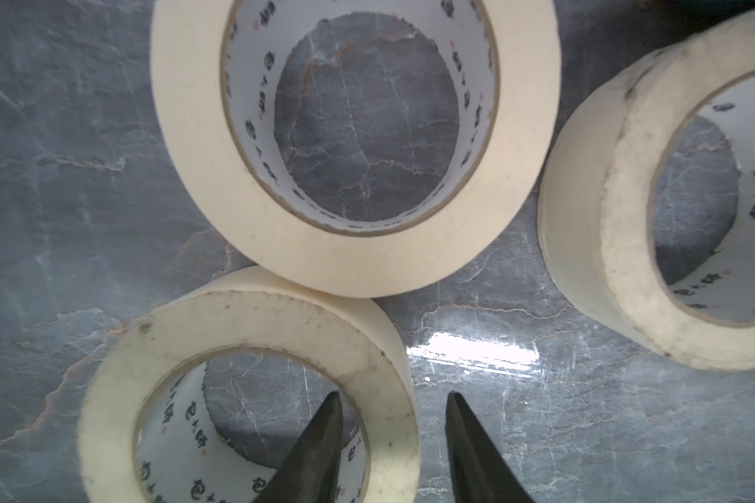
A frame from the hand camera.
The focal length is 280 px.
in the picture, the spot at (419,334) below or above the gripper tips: above
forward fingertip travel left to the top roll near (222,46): 30 mm
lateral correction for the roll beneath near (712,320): right
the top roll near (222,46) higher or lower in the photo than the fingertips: higher
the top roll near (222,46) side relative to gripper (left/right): left
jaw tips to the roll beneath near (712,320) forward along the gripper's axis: 14 mm
